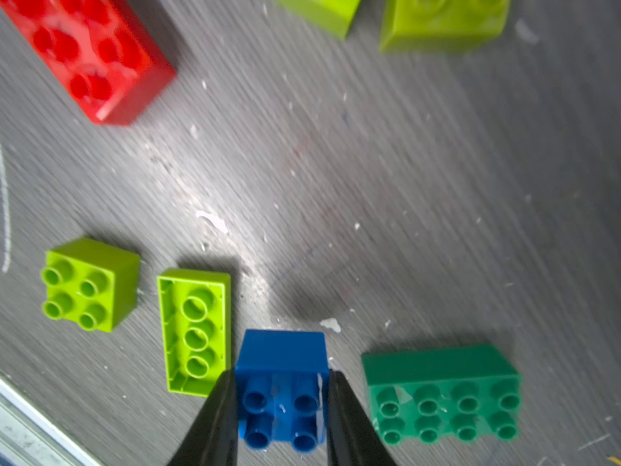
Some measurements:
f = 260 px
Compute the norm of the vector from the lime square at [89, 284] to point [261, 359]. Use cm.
8.7 cm.

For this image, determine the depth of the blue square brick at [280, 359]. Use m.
0.090 m.

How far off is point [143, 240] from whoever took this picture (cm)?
12.1 cm.

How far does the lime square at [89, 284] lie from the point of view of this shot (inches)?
4.3 in.

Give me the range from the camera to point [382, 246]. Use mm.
121 mm.

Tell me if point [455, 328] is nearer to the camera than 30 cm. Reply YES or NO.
YES.

